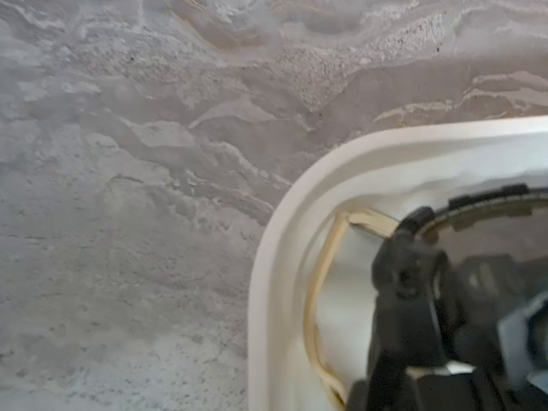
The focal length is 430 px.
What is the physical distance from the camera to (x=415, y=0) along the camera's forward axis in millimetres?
209

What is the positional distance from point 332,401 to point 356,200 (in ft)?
0.231

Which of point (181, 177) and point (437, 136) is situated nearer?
point (437, 136)

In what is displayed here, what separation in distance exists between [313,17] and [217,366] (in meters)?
0.154

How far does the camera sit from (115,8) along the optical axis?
0.223 metres

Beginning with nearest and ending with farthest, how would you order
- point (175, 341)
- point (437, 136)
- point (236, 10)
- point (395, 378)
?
point (395, 378)
point (437, 136)
point (175, 341)
point (236, 10)

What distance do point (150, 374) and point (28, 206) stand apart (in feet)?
0.267

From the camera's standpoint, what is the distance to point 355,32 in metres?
0.209

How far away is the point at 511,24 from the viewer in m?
0.201

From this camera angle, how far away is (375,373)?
0.090 m

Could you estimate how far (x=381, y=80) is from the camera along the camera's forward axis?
20.3 centimetres

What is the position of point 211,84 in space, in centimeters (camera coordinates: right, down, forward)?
(-2.7, -5.3, 21.1)

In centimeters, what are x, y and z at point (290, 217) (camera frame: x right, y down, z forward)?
(0.6, 0.3, 13.3)

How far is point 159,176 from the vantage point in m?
0.206

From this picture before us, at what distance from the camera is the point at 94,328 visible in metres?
0.197

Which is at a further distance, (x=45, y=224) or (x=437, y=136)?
(x=45, y=224)

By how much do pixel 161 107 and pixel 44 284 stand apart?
0.079 meters

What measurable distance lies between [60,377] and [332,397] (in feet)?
0.334

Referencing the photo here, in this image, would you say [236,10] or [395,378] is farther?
[236,10]

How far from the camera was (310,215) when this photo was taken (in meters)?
0.144

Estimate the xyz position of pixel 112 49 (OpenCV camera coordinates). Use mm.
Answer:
(-71, -69, 219)

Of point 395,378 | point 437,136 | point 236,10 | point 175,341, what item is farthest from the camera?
point 236,10

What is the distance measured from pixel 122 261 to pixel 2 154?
0.066 metres
